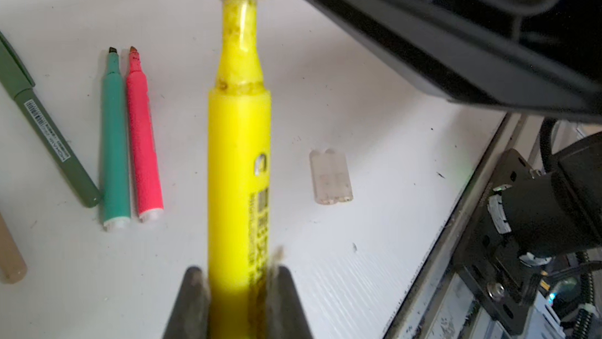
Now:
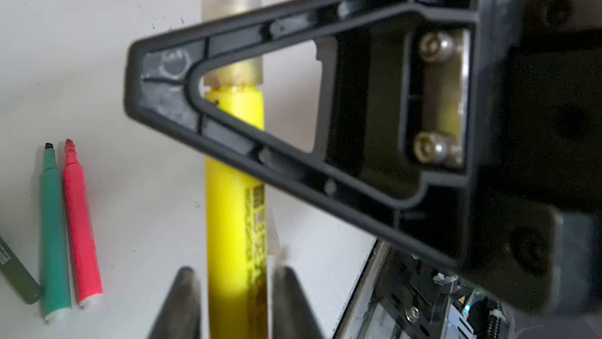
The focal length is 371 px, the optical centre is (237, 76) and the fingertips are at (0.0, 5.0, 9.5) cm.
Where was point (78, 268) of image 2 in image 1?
[139, 179]
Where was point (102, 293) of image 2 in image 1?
[162, 208]
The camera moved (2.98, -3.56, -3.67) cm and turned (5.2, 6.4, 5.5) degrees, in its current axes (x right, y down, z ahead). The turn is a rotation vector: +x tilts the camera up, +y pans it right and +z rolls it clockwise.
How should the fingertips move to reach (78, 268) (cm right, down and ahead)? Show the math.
Match in image 1: (139, 179)
Lens distortion: small, but non-square pixels can throw off triangulation
Estimated depth ≈ 25.5 cm
Right of the camera ≈ -10.9 cm
Down from the camera ≈ 12.4 cm
From the fingertips = (right, down, depth) − fingertips = (-10.9, 12.4, 25.5) − (0.0, 5.0, 9.5) = (-10.9, 7.4, 16.0) cm
Would closing now pinch that exact spot? no
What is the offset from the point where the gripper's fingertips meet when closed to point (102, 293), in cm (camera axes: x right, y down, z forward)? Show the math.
Match in image 1: (162, 208)
Lens distortion: small, but non-square pixels can throw off triangulation
Estimated depth ≈ 25.1 cm
Right of the camera ≈ -9.1 cm
Down from the camera ≈ 13.7 cm
From the fingertips = (right, down, depth) − fingertips = (-9.1, 13.7, 25.1) − (0.0, 5.0, 9.5) = (-9.1, 8.7, 15.6) cm
Would closing now pinch that exact spot? no
